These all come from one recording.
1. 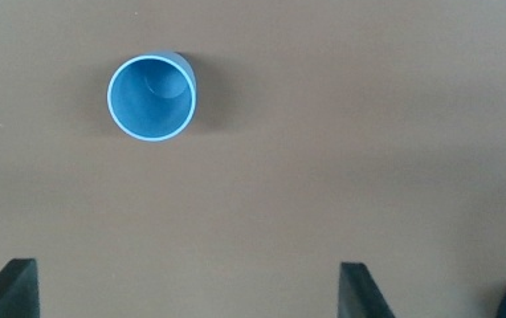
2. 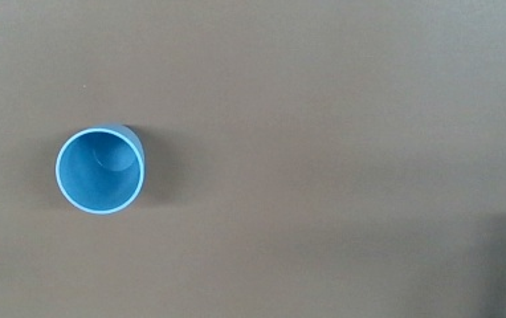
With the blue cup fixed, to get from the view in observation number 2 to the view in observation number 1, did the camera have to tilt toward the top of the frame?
no
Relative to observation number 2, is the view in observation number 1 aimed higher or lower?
lower
